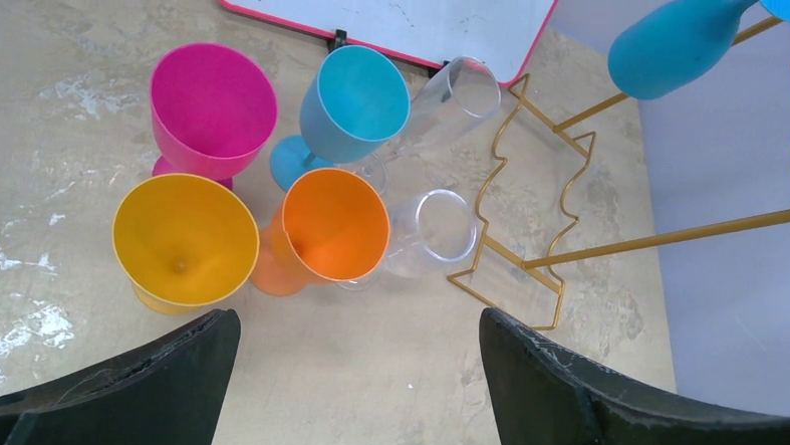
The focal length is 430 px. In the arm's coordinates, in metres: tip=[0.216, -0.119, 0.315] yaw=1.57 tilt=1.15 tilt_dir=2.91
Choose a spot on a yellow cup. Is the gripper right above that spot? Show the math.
Yellow cup: at (186, 228)
Spot straight below the gripper: (223, 345)
Error right in the image ~ -0.049 m
Error up in the image ~ 0.084 m
Image right, in the arm's axes = (cos(yaw), sin(yaw)) = (cos(1.57), sin(1.57)) = (0.001, 1.000)
Image up, in the arm's axes = (-sin(yaw), cos(yaw)) = (-1.000, 0.001)
Move = error right * image right + error up * image up = -0.049 * (0.001, 1.000) + 0.084 * (-1.000, 0.001) = (-0.084, -0.049) m
New position = tip + move = (0.216, -0.119) + (-0.084, -0.049) = (0.132, -0.168) m
Length of the move = sqrt((-0.084)**2 + (-0.049)**2) = 0.097 m
Lined up (within 0.02 m)? 0.097 >= 0.02, so no
